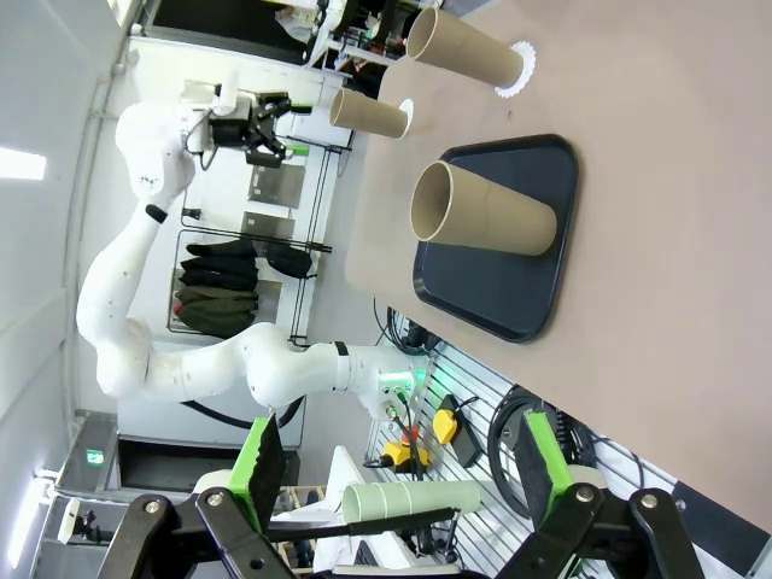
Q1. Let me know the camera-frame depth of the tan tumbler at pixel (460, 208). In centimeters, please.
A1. I'd say 41.4 centimeters.

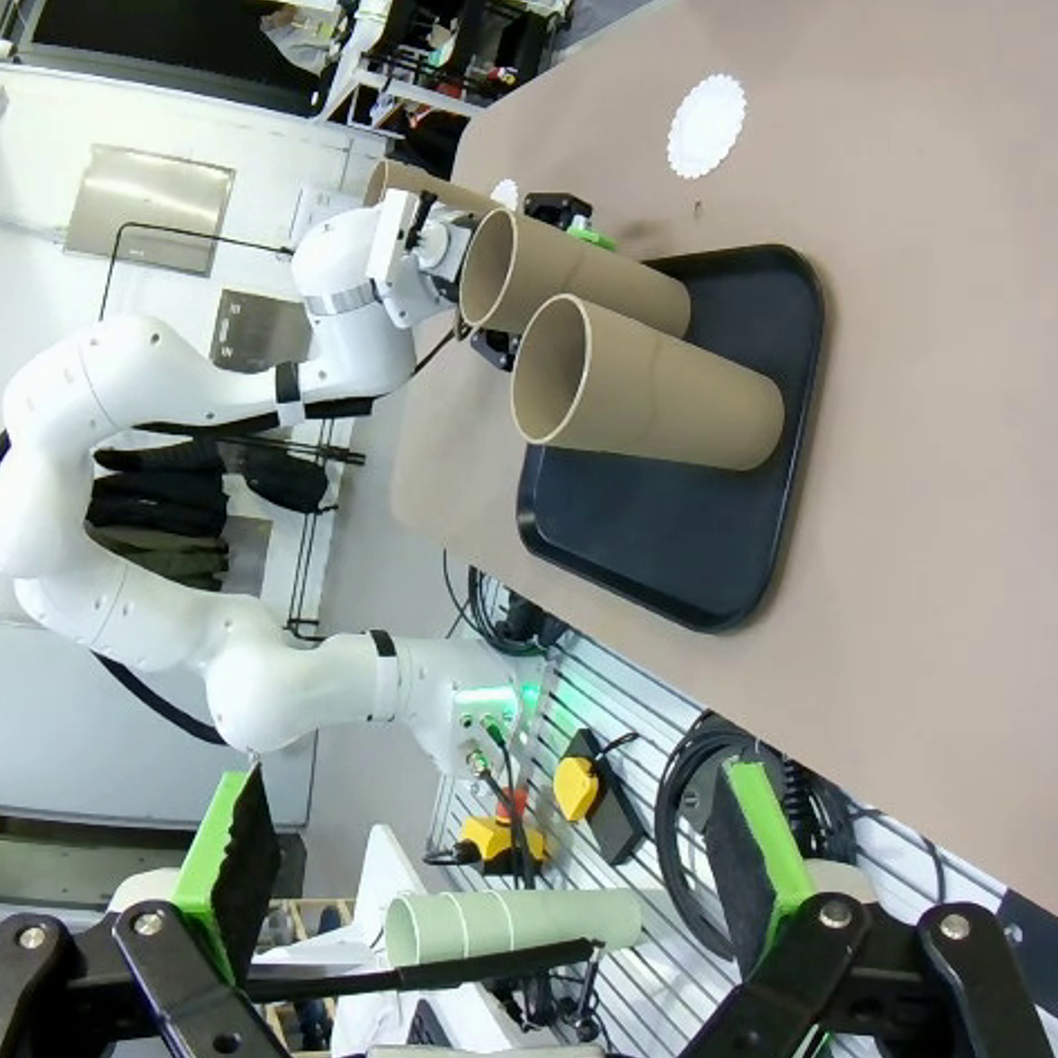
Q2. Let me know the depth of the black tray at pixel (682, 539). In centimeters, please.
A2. I'd say 57.0 centimeters.

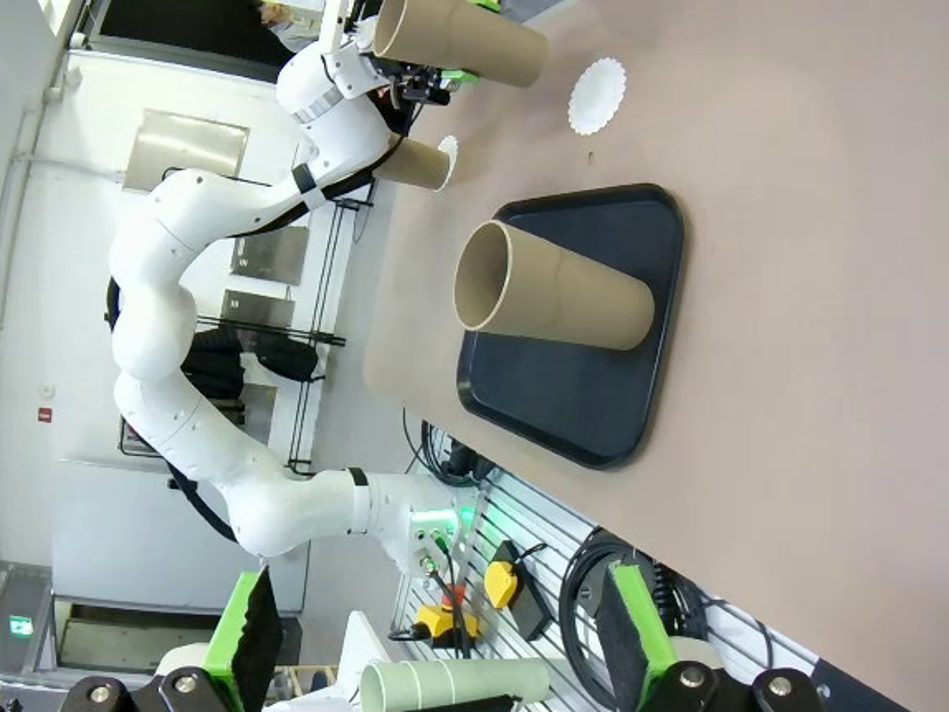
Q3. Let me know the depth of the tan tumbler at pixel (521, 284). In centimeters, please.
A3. I'd say 41.4 centimeters.

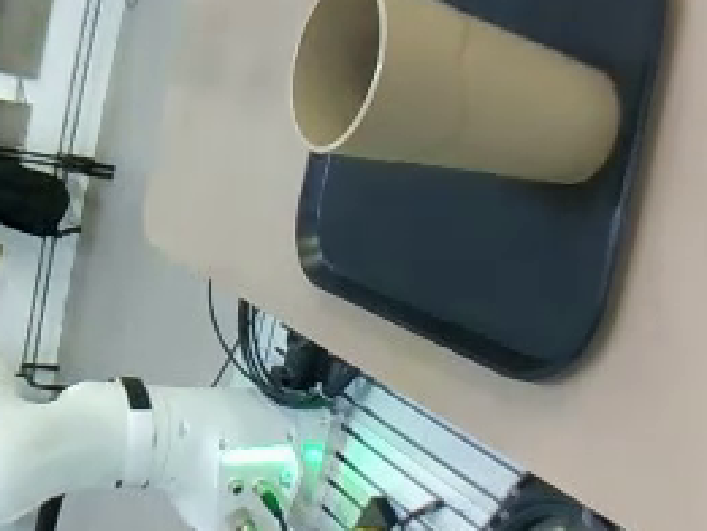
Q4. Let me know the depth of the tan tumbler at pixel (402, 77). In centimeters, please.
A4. I'd say 41.4 centimeters.

